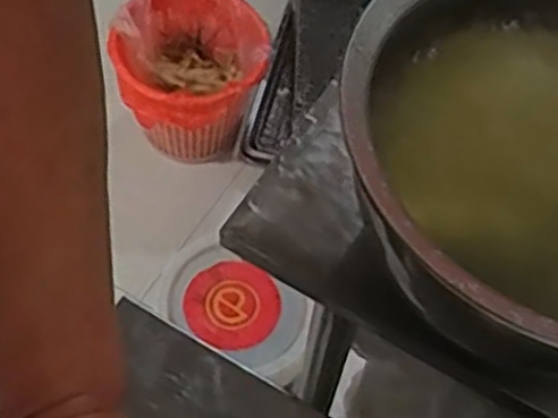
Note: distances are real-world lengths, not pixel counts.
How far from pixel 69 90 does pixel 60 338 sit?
106 mm

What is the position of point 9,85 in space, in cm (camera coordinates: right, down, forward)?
(-10.7, -4.9, 32.3)

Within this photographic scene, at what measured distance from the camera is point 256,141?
1549 mm

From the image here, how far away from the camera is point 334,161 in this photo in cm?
61.9

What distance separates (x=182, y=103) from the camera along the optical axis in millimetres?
1318

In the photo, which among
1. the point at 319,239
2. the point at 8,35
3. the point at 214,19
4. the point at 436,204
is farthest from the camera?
the point at 214,19

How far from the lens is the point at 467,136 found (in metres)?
0.500

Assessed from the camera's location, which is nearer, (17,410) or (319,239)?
(17,410)

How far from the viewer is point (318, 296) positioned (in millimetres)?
594

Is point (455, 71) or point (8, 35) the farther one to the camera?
point (455, 71)

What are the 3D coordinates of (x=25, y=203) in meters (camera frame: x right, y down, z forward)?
(-0.106, -0.002, 0.337)

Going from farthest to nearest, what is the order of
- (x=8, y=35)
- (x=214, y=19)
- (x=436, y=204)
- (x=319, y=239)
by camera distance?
(x=214, y=19) > (x=319, y=239) > (x=436, y=204) > (x=8, y=35)

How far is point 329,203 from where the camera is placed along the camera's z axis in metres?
0.595

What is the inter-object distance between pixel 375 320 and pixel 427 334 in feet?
0.136

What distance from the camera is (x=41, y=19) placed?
32.4 centimetres

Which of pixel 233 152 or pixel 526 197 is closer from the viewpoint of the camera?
pixel 526 197

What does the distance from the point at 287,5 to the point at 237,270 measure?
70.8 centimetres

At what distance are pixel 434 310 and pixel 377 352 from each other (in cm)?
36.0

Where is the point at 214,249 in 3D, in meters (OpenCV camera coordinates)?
(-0.093, 0.059, 1.172)

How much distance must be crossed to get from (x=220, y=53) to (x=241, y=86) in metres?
0.150

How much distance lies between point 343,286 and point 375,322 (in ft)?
0.116

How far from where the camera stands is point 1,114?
0.327m

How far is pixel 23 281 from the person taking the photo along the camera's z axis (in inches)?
13.63
